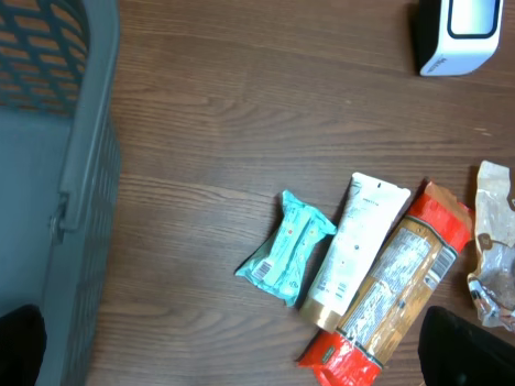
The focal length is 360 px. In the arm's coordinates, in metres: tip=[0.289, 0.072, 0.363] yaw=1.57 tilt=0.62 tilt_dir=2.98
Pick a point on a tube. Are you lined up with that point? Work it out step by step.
Tube: pixel (375, 201)
Spot straight below the gripper: (192, 269)
Offset right in the picture ≈ 0.234 m
Offset up in the picture ≈ 0.089 m
Picture right, in the arm's axes = (cos(yaw), sin(yaw)) = (cos(1.57), sin(1.57)) = (0.001, 1.000)
Picture up, in the arm's axes = (-sin(yaw), cos(yaw)) = (-1.000, 0.001)
Move = offset right · picture right + offset up · picture up = 0.234 · (0.001, 1.000) + 0.089 · (-1.000, 0.001) = (-0.089, 0.234) m
Goal = tip + move = (0.289, 0.072) + (-0.089, 0.234) = (0.200, 0.306) m
Distance to move = √((-0.089)² + 0.234²) = 0.250 m
Lined up (within 0.02 m)? 0.250 ≥ 0.02, so no
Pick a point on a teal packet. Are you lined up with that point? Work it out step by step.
Teal packet: pixel (273, 268)
Spot straight below the gripper: (192, 269)
Offset right in the picture ≈ 0.098 m
Offset up in the picture ≈ 0.002 m
Picture right, in the arm's axes = (cos(yaw), sin(yaw)) = (cos(1.57), sin(1.57)) = (0.001, 1.000)
Picture up, in the arm's axes = (-sin(yaw), cos(yaw)) = (-1.000, 0.001)
Move = offset right · picture right + offset up · picture up = 0.098 · (0.001, 1.000) + 0.002 · (-1.000, 0.001) = (-0.002, 0.098) m
Goal = tip + move = (0.289, 0.072) + (-0.002, 0.098) = (0.287, 0.170) m
Distance to move = √((-0.002)² + 0.098²) = 0.098 m
Lined up (within 0.02 m)? 0.098 ≥ 0.02, so no
